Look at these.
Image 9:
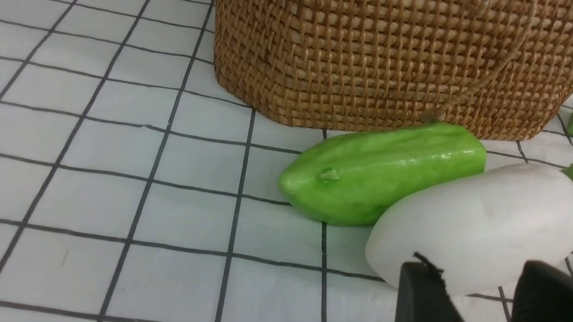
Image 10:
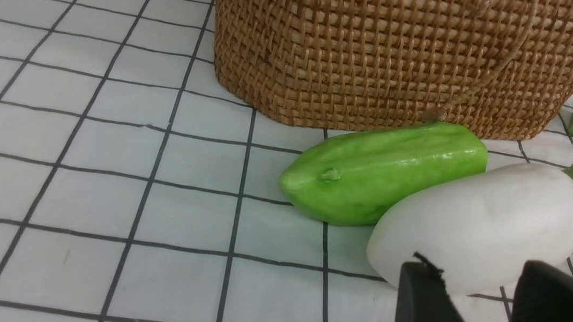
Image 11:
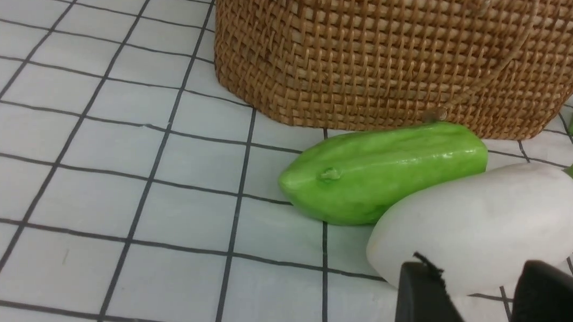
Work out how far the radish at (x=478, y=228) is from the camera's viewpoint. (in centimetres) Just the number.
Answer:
20.6
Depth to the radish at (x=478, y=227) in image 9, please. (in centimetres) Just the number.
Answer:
20.7
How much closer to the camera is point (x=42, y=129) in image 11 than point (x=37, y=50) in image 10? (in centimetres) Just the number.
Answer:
4.6
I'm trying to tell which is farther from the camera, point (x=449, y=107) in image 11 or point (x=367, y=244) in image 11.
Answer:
point (x=449, y=107) in image 11
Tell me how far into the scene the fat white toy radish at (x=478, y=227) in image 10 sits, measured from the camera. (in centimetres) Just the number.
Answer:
20.6
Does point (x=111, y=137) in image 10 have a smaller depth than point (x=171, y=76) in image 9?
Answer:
Yes.
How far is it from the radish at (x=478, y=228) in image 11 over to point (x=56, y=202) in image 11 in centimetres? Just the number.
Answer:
19.1
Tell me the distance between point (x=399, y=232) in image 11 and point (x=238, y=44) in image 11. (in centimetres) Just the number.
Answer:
14.7
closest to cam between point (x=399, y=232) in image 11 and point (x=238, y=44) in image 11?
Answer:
point (x=399, y=232) in image 11
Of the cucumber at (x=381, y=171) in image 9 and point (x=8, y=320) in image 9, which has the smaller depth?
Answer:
point (x=8, y=320) in image 9
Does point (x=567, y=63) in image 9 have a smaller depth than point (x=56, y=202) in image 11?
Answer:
No.
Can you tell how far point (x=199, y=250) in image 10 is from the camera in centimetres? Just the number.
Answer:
22.6
